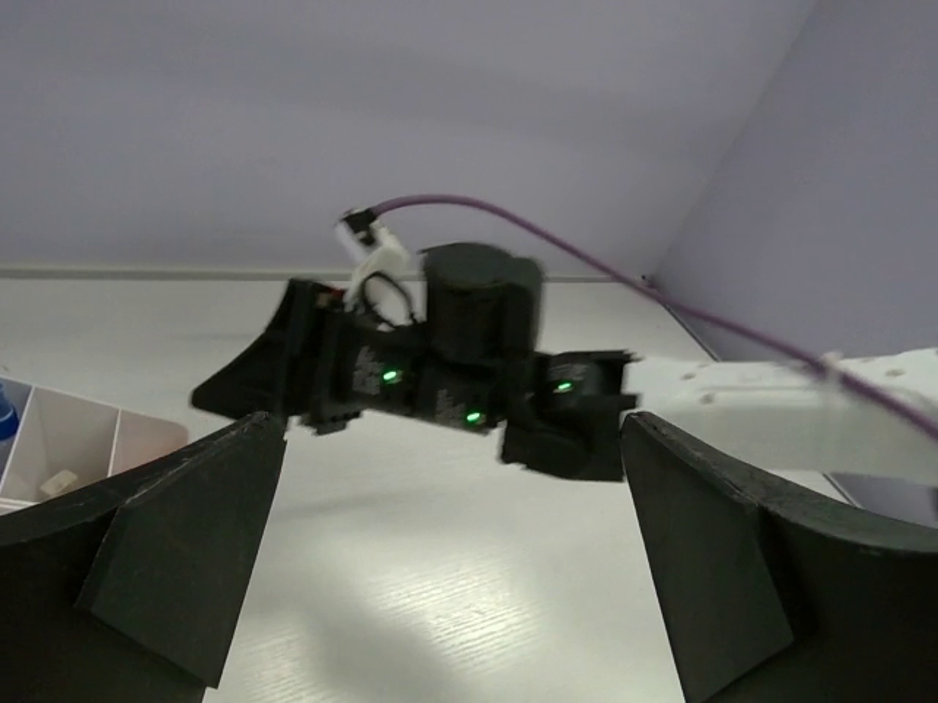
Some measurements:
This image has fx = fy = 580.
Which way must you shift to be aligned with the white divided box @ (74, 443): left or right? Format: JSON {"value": "left"}
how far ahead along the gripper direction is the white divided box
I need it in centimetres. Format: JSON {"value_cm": 13}
